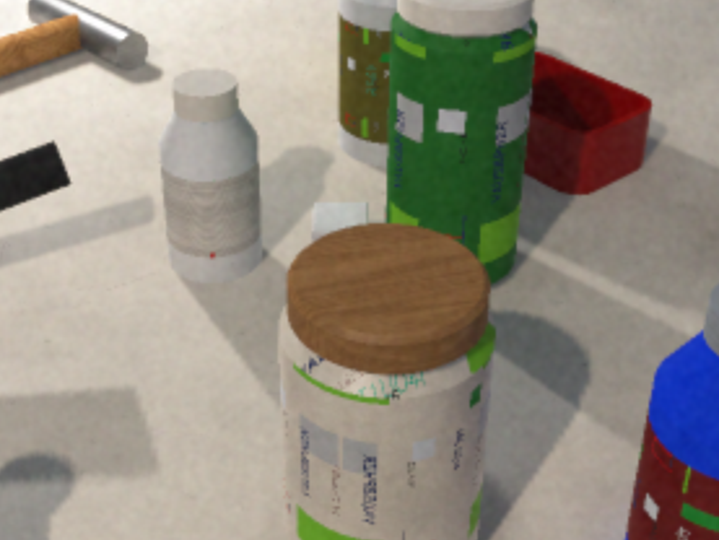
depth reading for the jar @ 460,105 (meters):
0.481
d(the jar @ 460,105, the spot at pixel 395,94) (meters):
0.034
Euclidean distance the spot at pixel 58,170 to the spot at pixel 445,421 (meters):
0.238
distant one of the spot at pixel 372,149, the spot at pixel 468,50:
spot at pixel 372,149
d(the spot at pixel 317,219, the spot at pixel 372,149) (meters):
0.105
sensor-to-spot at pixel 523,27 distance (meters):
0.480
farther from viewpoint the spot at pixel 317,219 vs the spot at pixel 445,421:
spot at pixel 317,219
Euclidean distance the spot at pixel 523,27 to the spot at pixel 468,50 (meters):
0.030
